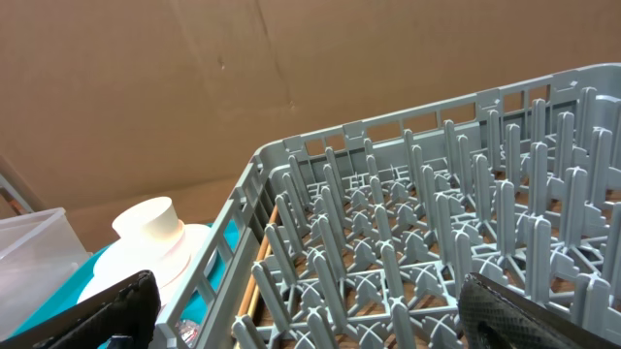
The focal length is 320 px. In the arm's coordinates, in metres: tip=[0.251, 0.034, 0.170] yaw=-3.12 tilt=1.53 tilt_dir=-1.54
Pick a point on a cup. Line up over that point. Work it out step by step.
Cup: pixel (146, 228)
Spot straight below the gripper: below the image
Gap right in the image ≈ -0.234 m
Gap up in the image ≈ 0.240 m
Image right, in the arm's axes = (cos(yaw), sin(yaw)) = (cos(-3.12), sin(-3.12)) = (-1.000, -0.022)
Image up, in the arm's axes = (-sin(yaw), cos(yaw)) = (0.022, -1.000)
Move = gap right × image right + gap up × image up = -0.234 × (-1.000, -0.022) + 0.240 × (0.022, -1.000) = (0.239, -0.235) m
New position = tip + move = (0.251, 0.034) + (0.239, -0.235) = (0.490, -0.201) m
Length of the move = √(0.239² + (-0.235)²) = 0.335 m
Lined up already (within 0.02 m)? 0.335 ≥ 0.02, so no
